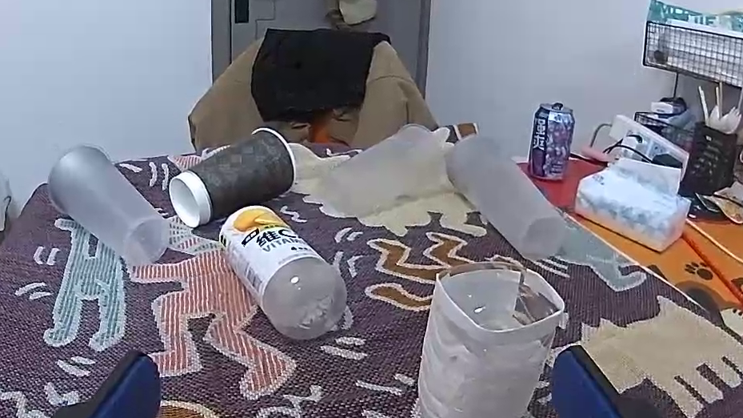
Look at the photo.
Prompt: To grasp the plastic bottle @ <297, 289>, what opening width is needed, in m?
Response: About 0.057 m, judging by the image.

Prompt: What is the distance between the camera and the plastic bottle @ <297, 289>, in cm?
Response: It's roughly 35.3 cm from the lens.

